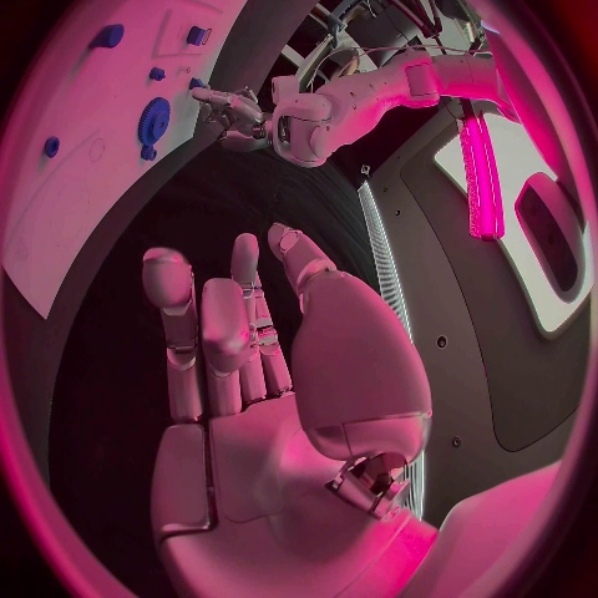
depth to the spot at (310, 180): 1.517 metres.
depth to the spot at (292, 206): 1.143 metres.
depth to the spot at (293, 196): 1.203 metres.
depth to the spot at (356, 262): 1.519 metres.
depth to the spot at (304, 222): 1.184 metres.
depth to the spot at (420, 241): 1.385 metres.
